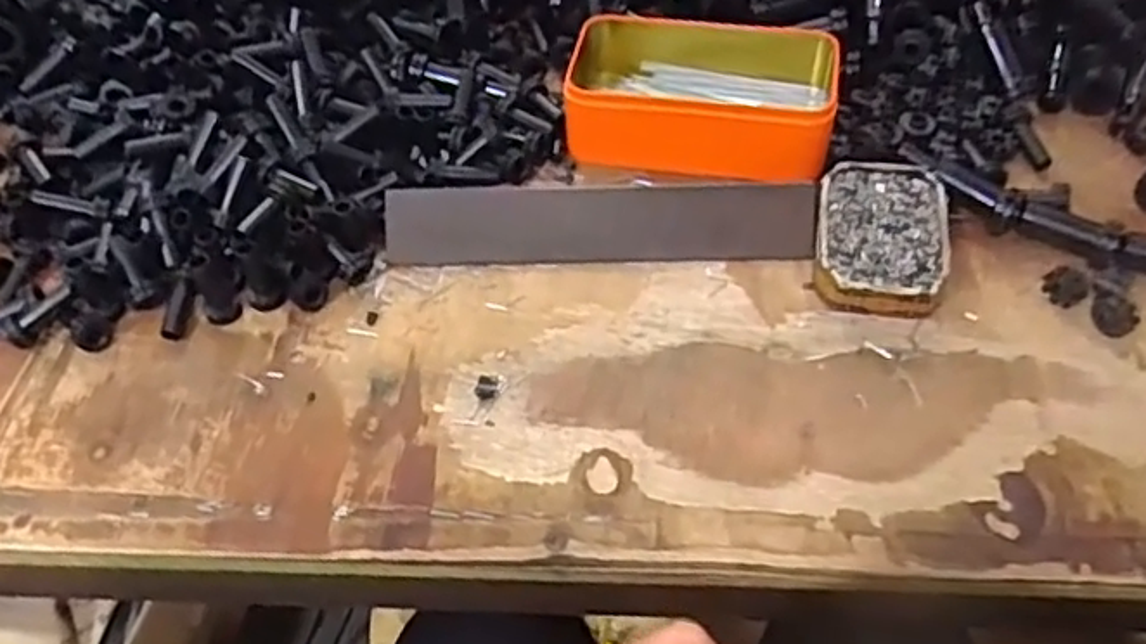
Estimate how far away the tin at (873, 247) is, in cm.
48.6
